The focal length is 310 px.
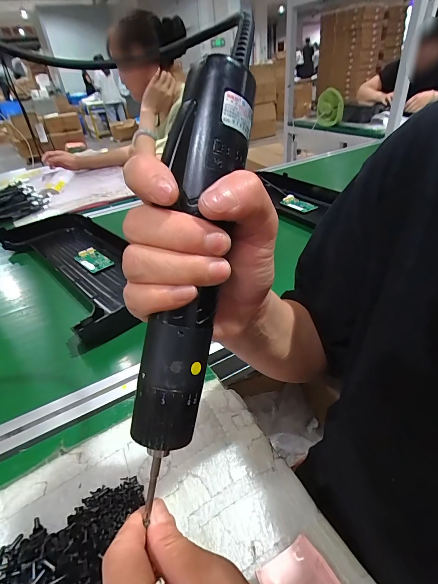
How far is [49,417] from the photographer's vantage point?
0.369 m

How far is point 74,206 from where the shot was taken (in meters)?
0.938

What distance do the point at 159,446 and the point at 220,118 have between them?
0.528 feet

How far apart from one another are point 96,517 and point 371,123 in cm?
199.3

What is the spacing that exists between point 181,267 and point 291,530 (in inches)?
9.58

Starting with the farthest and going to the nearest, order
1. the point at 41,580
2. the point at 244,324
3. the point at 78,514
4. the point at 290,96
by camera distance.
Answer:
the point at 290,96 > the point at 78,514 > the point at 41,580 > the point at 244,324

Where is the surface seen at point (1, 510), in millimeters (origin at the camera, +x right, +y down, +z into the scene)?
(-195, 197, 282)

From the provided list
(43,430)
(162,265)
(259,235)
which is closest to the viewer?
(162,265)

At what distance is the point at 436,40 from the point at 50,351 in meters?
2.390

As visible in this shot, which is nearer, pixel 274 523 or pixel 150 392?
pixel 150 392

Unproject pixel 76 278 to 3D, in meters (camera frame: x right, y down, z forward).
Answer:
(-0.272, -0.025, 0.600)

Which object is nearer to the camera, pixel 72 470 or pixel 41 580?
pixel 41 580

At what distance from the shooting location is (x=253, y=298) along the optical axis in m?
0.187

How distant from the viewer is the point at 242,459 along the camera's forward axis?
0.298 m

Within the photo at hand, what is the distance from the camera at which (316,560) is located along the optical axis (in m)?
0.227

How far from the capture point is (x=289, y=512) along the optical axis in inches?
10.29

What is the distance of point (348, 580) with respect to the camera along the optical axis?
222 mm

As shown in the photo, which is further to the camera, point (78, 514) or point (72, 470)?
point (72, 470)

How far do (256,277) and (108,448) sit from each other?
10.29 inches

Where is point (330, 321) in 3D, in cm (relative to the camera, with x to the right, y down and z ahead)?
(10.1, 2.7, 28.0)

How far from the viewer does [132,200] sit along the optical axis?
3.108 feet

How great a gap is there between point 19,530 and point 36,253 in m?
0.586

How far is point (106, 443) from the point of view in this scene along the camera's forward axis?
1.070 feet
